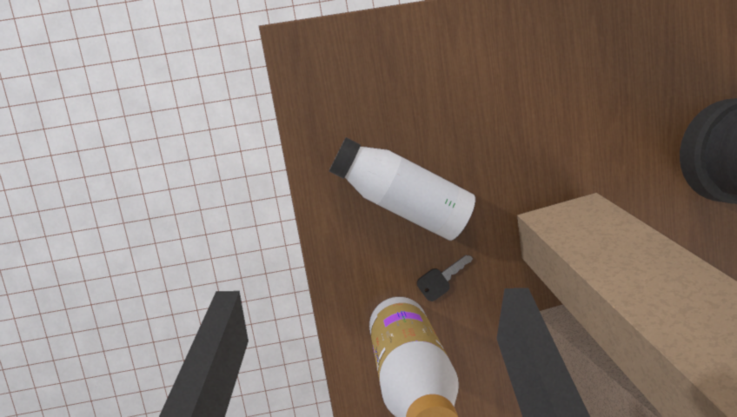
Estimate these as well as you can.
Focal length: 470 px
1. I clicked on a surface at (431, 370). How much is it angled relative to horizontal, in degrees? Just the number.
68
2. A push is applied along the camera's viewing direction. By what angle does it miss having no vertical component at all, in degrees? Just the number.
81
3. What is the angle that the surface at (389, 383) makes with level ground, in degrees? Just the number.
68
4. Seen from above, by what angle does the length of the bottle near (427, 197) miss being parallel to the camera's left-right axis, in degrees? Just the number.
27
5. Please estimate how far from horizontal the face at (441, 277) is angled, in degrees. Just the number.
3
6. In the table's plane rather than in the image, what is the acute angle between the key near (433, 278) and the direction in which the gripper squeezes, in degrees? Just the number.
35
